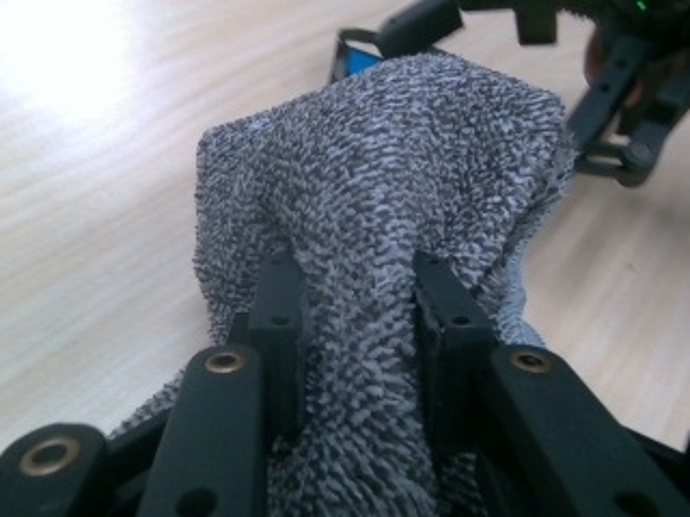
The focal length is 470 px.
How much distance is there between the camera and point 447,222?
0.306ft

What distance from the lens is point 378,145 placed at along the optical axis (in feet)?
0.286

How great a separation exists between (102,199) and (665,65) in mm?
228

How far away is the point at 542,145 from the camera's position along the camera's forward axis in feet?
0.318

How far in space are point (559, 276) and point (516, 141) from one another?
15.9 cm

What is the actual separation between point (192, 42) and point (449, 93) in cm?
22.0

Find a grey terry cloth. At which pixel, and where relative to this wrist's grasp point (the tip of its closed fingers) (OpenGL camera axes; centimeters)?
(389, 162), offset (0.8, 2.5, 2.8)

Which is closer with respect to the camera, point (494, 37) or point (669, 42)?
point (669, 42)

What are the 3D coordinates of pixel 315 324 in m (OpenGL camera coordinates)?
(-0.005, -0.011, -0.080)

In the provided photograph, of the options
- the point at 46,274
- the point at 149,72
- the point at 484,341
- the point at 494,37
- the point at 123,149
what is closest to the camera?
the point at 484,341

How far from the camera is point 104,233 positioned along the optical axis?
18.6 cm

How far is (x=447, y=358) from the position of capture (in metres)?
0.070

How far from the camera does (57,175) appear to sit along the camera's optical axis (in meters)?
0.195

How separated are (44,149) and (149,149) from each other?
0.046 m

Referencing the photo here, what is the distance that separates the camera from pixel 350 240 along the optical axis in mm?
81

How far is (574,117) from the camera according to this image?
0.182 metres

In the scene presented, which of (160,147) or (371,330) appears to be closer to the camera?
(371,330)

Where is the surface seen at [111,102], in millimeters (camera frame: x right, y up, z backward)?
(-117, 78, -224)
